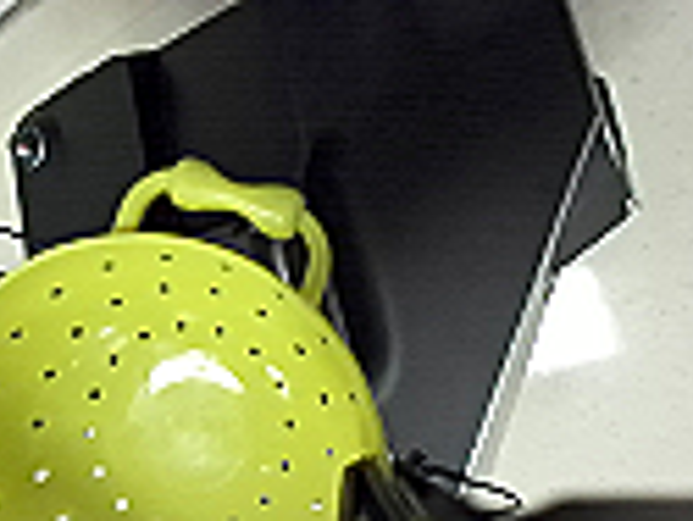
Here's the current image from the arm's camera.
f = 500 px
nearest to cam (point <374, 484>|point <291, 113>)	point <374, 484>
point <2, 324> camera distance	0.132 m
more distant: point <257, 435> or point <440, 446>	point <440, 446>
estimated depth of point <579, 318>	0.672 m
point <318, 351> depth estimate	0.147 m
3D distance between point <291, 113> and point <374, 484>	0.418 m
